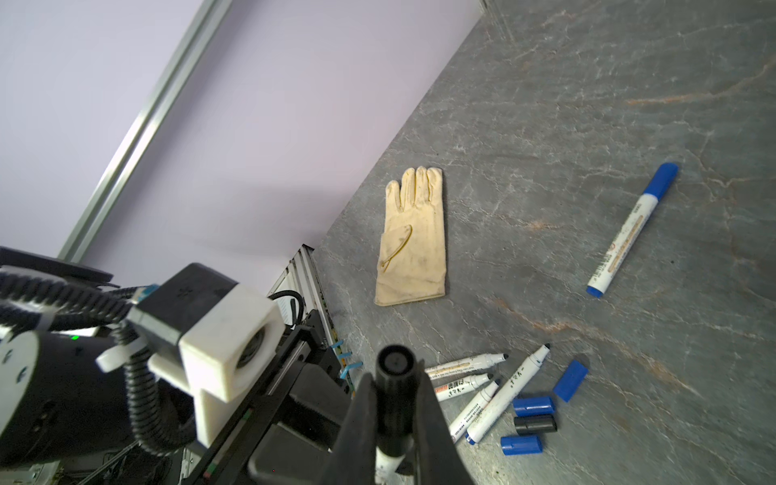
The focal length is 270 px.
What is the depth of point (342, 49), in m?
0.557
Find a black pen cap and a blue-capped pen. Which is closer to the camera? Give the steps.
Black pen cap: pixel (394, 369), depth ~ 7.9 cm
Blue-capped pen: pixel (629, 230), depth ~ 25.5 cm
Compare the depths: 7.9 < 25.5
Closer: black pen cap
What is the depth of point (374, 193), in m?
0.605
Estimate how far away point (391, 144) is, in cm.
63.8
